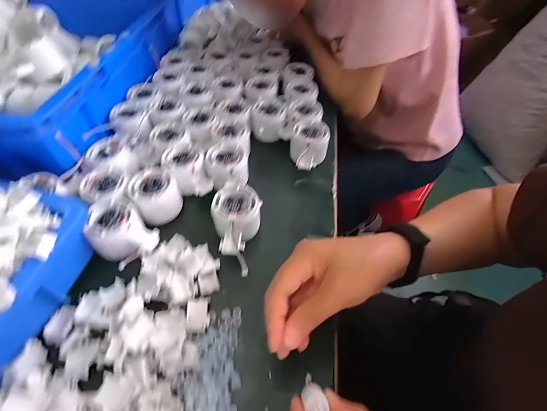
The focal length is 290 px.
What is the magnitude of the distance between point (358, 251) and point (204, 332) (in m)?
0.18

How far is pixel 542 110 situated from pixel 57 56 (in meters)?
1.90

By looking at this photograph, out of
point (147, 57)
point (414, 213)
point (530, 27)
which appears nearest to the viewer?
point (147, 57)

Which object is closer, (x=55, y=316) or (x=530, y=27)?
(x=55, y=316)

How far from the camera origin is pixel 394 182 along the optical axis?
30.54 inches

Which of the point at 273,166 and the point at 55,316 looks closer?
the point at 55,316

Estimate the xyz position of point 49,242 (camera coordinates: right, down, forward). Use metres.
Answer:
(-0.206, 0.034, 0.263)

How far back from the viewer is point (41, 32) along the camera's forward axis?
471 millimetres

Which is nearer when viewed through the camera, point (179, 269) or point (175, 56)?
point (179, 269)

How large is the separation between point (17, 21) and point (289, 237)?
56.4cm

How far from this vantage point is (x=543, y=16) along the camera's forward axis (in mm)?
1353

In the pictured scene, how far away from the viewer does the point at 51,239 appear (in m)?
0.27

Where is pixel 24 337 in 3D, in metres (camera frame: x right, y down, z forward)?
(-0.233, 0.123, 0.267)

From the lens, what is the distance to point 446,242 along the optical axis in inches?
12.87

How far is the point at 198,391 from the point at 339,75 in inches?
20.57

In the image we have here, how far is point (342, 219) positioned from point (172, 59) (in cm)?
66.1

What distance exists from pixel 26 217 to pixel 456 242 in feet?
1.48

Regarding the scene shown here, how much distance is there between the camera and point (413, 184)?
76.7 centimetres

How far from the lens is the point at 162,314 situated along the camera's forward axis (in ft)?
0.98

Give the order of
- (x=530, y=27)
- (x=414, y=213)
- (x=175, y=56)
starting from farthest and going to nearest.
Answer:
(x=530, y=27)
(x=414, y=213)
(x=175, y=56)

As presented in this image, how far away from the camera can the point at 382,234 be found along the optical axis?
0.914 ft

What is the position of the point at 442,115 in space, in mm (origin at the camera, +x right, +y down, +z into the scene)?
(407, -216, 688)

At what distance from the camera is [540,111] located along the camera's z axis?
1389mm
